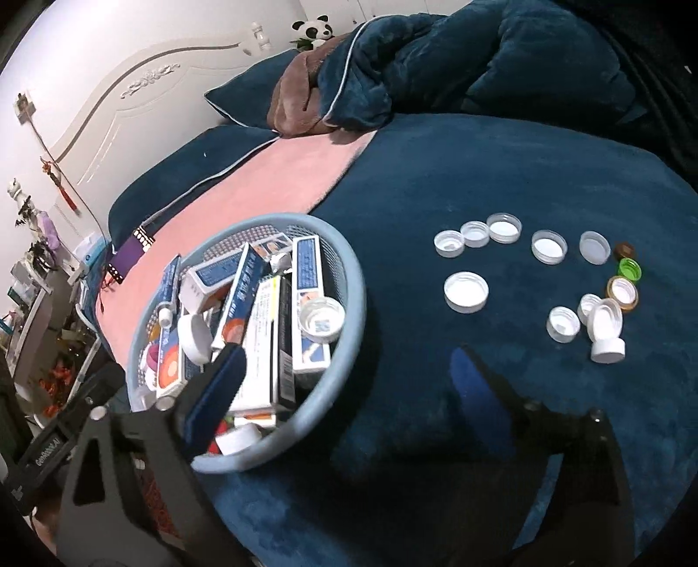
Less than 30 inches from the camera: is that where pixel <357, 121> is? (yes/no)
Yes.
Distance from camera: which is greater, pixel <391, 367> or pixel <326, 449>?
Pixel <391, 367>.
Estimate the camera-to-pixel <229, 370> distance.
3.6 inches.
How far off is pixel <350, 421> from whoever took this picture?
7.5 inches.
